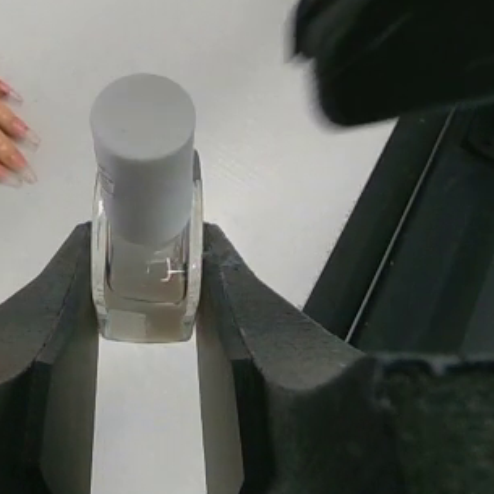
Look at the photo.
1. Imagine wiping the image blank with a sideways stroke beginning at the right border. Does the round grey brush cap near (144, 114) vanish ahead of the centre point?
No
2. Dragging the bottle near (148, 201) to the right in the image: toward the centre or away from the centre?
Toward the centre
